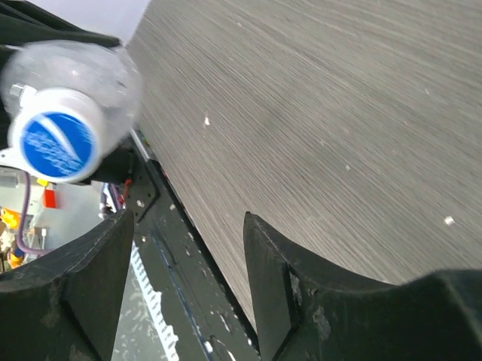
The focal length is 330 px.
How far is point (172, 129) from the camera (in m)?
0.479
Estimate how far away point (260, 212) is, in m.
0.337
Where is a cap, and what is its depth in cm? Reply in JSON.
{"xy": [56, 128], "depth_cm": 10.8}
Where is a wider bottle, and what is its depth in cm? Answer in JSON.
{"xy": [56, 92], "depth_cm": 11.5}
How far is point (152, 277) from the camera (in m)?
0.448
